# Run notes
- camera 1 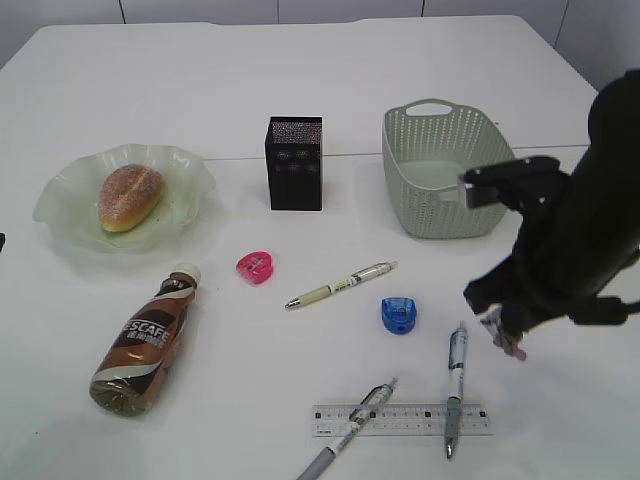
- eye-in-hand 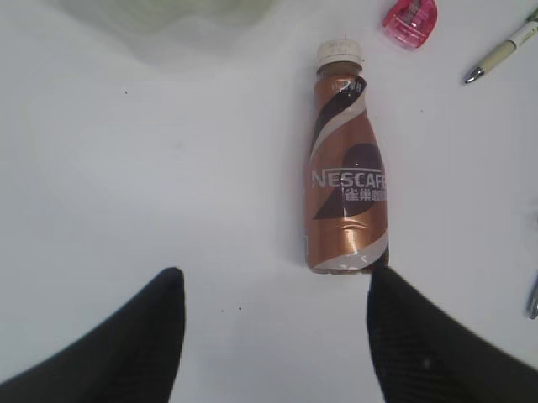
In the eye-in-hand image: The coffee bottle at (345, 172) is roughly two inches across.
